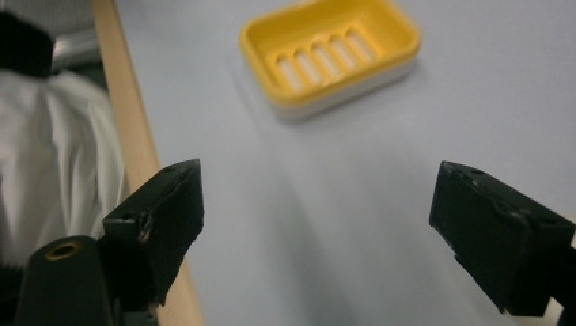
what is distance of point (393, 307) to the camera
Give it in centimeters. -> 18
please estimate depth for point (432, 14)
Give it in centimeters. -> 29
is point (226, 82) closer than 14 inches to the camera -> yes
